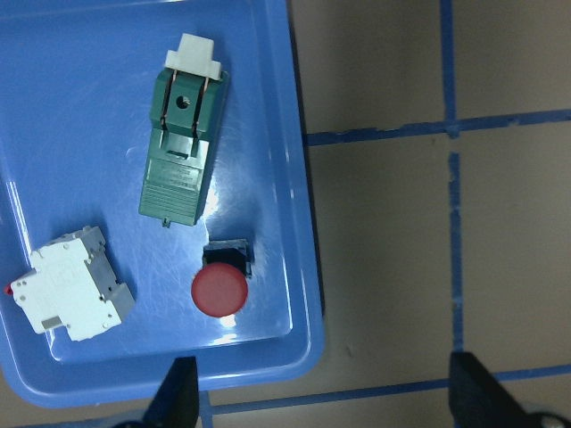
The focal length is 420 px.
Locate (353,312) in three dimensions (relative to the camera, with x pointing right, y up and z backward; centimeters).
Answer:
(5.6, -9.0, -38.0)

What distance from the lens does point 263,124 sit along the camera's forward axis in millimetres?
328

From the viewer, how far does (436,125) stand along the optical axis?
0.340 metres

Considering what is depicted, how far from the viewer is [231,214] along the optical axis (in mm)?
346

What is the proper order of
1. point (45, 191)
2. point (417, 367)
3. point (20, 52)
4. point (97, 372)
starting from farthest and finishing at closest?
point (417, 367) → point (97, 372) → point (45, 191) → point (20, 52)

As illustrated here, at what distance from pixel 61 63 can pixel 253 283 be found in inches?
9.00

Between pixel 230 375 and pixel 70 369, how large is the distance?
0.473 feet

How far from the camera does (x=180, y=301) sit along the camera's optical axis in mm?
367

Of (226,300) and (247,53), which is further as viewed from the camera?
(247,53)

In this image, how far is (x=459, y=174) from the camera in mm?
351

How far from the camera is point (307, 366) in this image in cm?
35.2

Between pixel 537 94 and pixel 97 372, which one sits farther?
pixel 97 372

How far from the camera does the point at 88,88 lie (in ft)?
1.042

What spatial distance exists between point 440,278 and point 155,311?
0.837 feet

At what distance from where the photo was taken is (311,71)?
0.324 metres

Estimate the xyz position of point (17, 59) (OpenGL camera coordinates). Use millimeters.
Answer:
(-206, 116, -310)

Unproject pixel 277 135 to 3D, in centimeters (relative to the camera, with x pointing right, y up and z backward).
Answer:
(-1.2, 6.0, -31.7)

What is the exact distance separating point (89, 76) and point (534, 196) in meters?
0.376

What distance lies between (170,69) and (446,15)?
211 millimetres

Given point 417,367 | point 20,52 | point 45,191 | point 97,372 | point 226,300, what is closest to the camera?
point 226,300

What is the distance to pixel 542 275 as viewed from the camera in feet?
1.244

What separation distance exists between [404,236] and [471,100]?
12.4 centimetres

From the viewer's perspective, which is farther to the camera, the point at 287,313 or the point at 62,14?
the point at 287,313
